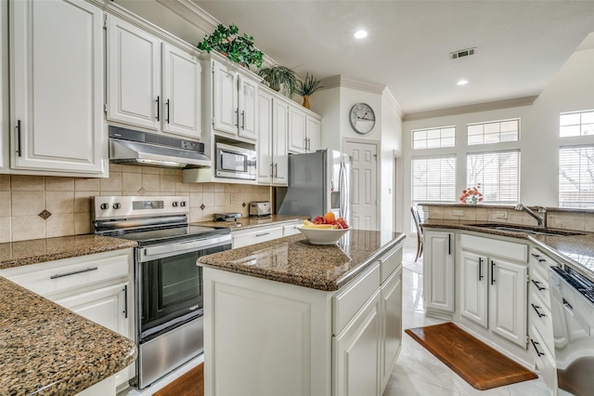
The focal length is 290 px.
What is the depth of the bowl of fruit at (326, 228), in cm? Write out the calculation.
Edge pixels: (305, 237), (347, 222)
Actual span ≈ 23.8 cm
Apparent span = sqrt((347 - 305)^2 + (237 - 222)^2) = 45 px
Distance = focal length * actual span / apparent span = 290 * 23.8 / 45 = 153.4 cm
